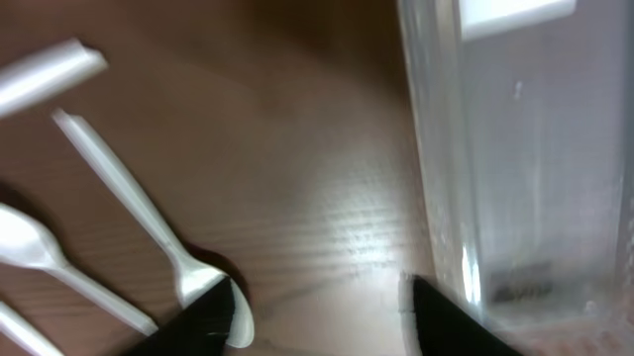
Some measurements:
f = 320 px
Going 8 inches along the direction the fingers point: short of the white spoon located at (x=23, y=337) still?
no
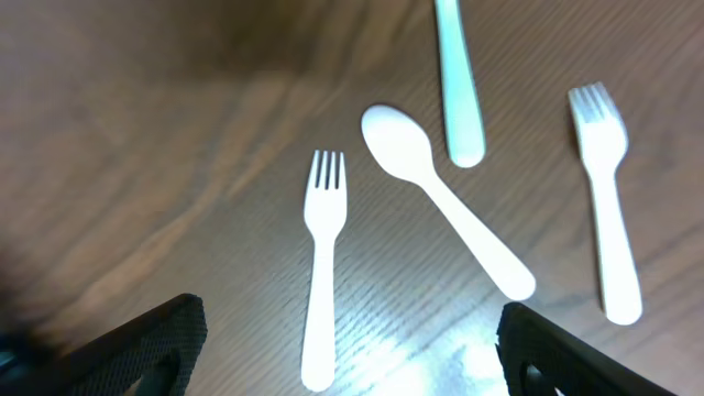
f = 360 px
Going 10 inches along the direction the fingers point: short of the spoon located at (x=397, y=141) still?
no
